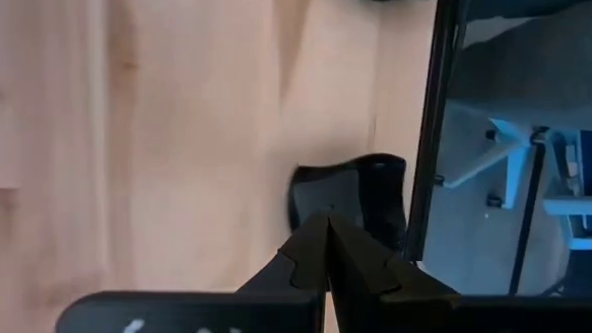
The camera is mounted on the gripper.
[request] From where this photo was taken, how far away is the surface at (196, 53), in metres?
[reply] It's roughly 0.202 m from the lens.
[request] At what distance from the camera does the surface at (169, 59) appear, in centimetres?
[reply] 19.7 cm, roughly.
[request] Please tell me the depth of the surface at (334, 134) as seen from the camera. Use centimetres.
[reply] It's roughly 24.6 cm from the lens.
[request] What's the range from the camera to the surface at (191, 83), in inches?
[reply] It's 8.0 in away.
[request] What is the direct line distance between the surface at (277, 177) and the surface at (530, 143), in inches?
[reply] Approximately 48.4 in.
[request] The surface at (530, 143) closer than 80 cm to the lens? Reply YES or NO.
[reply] NO
